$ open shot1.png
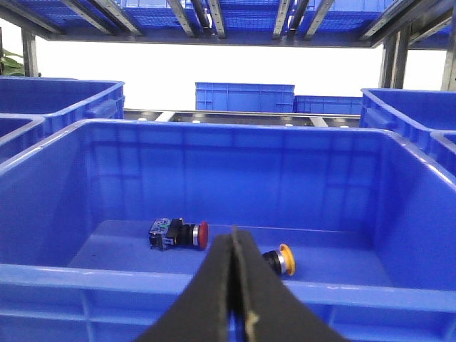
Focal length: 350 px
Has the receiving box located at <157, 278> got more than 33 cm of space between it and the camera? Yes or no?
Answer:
no
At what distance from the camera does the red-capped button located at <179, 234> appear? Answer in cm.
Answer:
48
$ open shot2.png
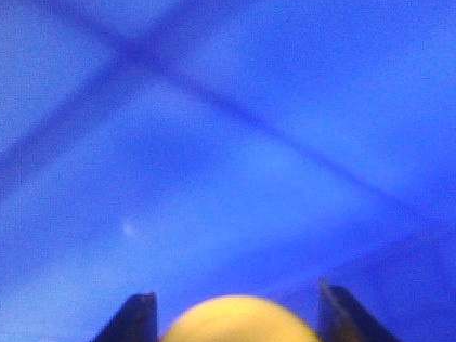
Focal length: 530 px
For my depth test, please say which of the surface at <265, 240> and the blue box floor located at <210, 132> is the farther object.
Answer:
surface at <265, 240>
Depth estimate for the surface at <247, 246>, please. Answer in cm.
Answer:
16
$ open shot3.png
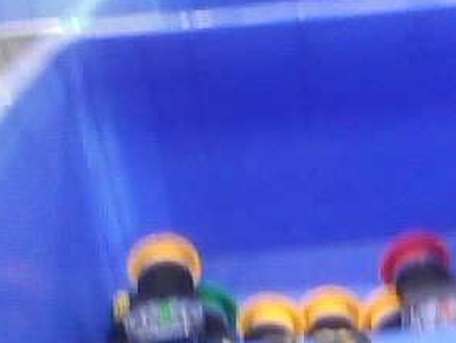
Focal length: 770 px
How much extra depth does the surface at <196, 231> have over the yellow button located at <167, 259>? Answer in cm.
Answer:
9
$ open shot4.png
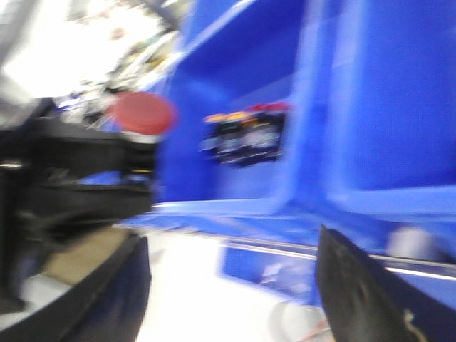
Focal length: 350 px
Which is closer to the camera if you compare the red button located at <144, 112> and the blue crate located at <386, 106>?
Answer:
red button
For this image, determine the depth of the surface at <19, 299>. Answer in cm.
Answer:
22
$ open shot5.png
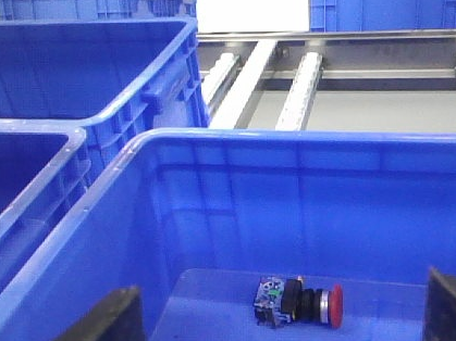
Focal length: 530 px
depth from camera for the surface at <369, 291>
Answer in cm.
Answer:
50
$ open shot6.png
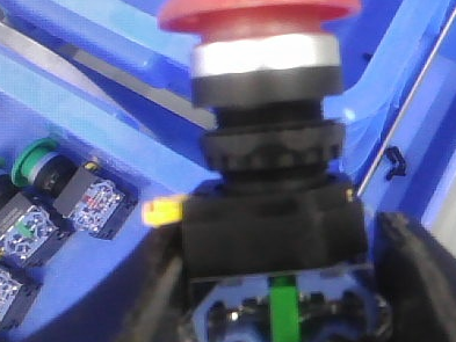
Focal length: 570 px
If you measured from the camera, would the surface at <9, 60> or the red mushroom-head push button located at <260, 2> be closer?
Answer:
red mushroom-head push button located at <260, 2>
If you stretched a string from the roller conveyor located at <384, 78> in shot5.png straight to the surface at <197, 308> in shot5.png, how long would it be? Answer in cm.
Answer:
71
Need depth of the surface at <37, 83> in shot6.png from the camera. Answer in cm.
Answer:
27
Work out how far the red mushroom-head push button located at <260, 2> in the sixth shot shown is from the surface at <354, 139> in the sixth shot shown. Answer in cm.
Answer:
18
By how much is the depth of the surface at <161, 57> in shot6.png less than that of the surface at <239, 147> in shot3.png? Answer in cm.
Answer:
21
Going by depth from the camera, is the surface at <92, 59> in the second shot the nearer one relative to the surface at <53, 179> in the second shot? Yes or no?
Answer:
yes
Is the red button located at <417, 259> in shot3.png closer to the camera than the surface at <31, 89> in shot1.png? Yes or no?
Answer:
yes
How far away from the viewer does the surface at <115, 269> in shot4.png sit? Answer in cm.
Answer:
9
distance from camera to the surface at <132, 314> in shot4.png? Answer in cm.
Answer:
10
